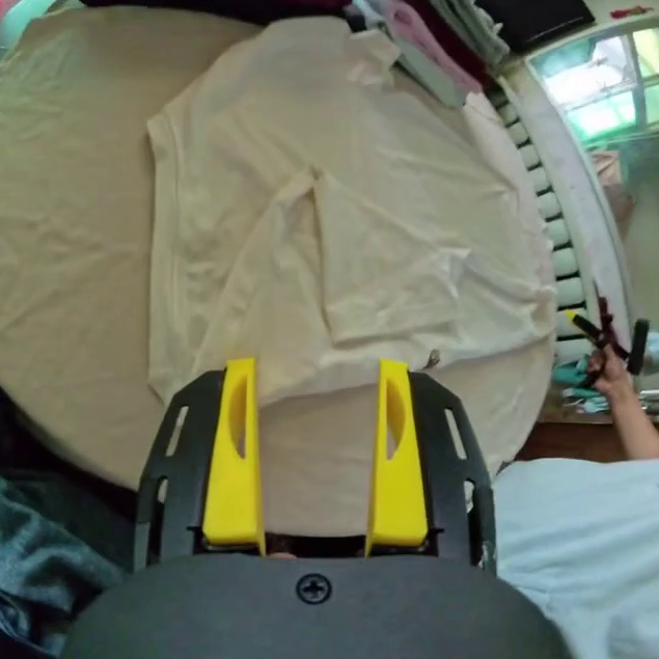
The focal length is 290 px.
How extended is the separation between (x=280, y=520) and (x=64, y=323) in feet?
0.77

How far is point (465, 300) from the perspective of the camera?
416 mm

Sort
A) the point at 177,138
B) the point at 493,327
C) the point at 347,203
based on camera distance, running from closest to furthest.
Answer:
the point at 177,138 → the point at 347,203 → the point at 493,327

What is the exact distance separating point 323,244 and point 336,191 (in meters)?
0.08

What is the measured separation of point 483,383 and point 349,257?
307mm

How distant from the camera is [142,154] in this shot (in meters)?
0.19

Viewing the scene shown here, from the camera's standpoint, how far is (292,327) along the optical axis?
0.24 metres

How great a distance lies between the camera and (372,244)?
315 millimetres

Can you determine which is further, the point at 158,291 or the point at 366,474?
the point at 366,474

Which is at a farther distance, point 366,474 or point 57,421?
point 366,474

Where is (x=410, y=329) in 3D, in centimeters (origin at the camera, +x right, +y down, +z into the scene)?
(9.3, -0.1, 32.8)

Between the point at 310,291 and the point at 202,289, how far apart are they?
0.312 feet

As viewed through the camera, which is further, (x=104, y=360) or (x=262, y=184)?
(x=262, y=184)

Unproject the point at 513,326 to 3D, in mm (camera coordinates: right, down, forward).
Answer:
(362, -14, 513)

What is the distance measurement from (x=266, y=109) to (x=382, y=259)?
21.4 cm

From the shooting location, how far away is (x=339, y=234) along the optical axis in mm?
292

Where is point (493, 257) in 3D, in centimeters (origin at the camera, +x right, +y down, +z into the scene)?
(31.2, -14.3, 50.5)

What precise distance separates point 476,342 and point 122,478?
465mm

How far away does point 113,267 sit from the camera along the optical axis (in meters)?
0.17

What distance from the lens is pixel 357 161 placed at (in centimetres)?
33.3

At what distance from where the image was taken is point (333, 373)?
0.852ft

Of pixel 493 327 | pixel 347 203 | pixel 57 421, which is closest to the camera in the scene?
pixel 57 421

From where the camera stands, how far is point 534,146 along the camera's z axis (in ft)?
3.85
